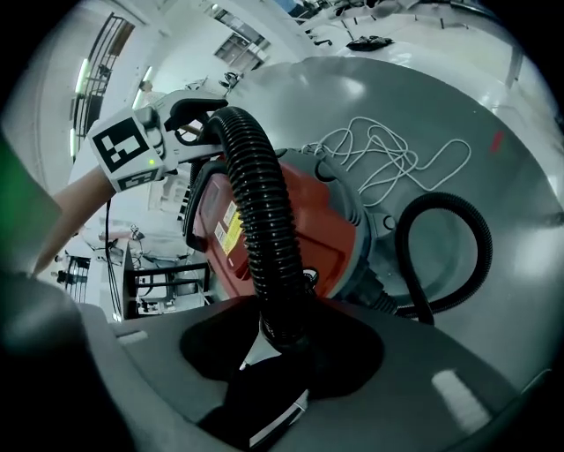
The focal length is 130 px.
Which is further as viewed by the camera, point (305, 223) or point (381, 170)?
point (381, 170)

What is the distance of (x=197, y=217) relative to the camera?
9.43 inches

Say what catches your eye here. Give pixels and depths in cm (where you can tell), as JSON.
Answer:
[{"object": "hose", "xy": [255, 202], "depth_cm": 7.8}, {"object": "white power cord", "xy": [397, 158]}]

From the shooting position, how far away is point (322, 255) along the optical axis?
0.133m

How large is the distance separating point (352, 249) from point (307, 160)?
14.1cm

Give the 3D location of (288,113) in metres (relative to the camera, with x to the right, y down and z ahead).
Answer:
(0.043, -0.787, 0.737)

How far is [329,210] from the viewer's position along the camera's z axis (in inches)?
5.30

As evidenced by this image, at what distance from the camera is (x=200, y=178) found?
14.4 centimetres

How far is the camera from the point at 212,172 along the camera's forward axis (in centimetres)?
14.4

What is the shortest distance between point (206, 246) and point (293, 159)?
19.9 cm

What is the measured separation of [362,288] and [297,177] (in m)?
0.192

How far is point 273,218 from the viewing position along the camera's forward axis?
78 millimetres

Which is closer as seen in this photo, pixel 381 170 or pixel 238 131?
pixel 238 131

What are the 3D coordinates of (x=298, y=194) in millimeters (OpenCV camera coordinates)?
(16, -35, 131)

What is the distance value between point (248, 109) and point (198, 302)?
2475 mm

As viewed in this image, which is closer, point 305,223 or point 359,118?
point 305,223

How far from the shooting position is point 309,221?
0.400ft

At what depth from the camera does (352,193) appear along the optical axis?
0.517ft
